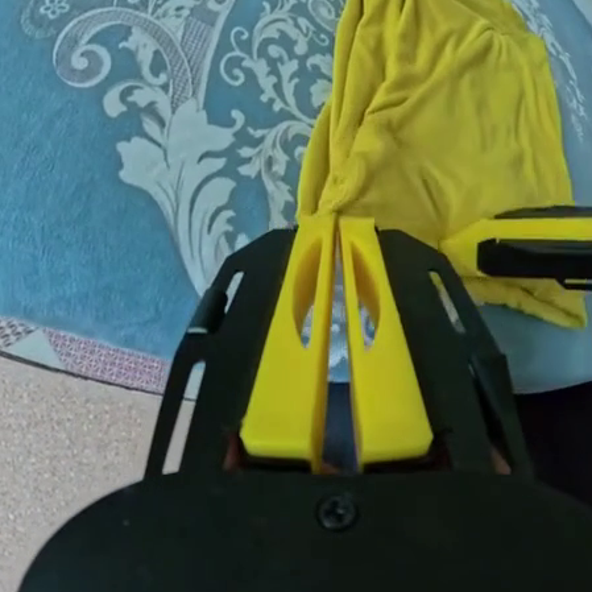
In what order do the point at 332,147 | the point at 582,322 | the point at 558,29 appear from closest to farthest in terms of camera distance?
the point at 332,147, the point at 582,322, the point at 558,29

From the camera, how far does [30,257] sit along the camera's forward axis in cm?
21.1

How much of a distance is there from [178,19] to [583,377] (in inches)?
27.59

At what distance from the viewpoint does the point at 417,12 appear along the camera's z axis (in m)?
0.36

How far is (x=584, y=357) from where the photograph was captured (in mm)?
474

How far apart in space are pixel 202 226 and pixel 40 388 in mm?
845

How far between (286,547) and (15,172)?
267mm

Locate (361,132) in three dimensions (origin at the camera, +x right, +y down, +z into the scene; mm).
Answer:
(58, -145, 305)

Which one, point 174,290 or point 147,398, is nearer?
point 174,290

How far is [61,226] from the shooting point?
0.22 meters

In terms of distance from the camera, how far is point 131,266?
23.6 centimetres

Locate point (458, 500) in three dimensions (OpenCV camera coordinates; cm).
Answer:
(2.5, 3.4, 5.2)

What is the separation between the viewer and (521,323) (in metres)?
0.40

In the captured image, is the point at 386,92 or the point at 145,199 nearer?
the point at 145,199

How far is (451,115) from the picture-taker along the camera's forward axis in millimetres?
373

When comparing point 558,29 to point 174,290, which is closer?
point 174,290

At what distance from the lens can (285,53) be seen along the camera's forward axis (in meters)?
0.30

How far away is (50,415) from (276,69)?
940mm

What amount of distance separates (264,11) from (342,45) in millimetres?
88

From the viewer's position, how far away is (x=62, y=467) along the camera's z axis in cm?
81.0

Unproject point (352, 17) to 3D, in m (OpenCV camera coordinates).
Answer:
(0.056, -0.299, 0.324)

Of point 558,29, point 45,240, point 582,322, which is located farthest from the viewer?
point 558,29

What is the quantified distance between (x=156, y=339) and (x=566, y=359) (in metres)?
0.53
